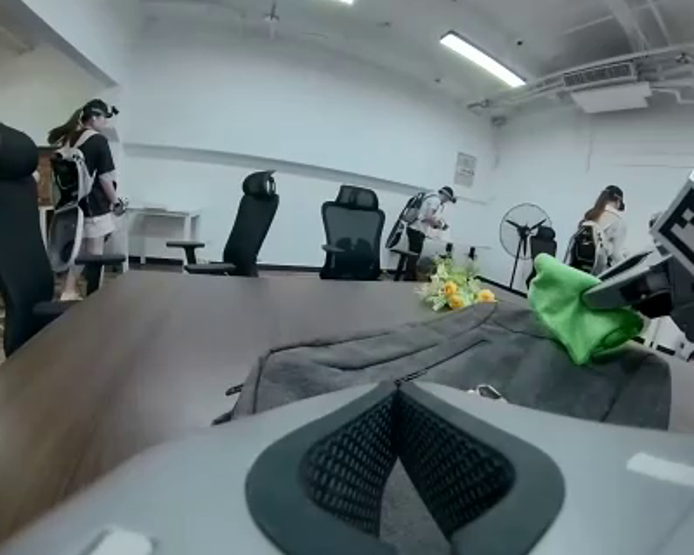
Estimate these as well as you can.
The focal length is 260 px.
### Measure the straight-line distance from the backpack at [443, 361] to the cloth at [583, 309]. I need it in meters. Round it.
0.2

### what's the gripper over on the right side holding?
it's holding a bright green cloth.

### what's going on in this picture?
it's a close-up view over a brown table with a dark grey bag and some flowers on it, in a white room with office chairs and people wearing backpacks in the background.

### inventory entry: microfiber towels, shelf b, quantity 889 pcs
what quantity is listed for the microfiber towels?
the entry lists 889 pcs.

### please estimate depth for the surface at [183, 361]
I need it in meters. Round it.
0.3

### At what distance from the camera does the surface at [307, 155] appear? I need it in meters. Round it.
3.1

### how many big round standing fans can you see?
just one

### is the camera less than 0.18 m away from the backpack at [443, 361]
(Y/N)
N

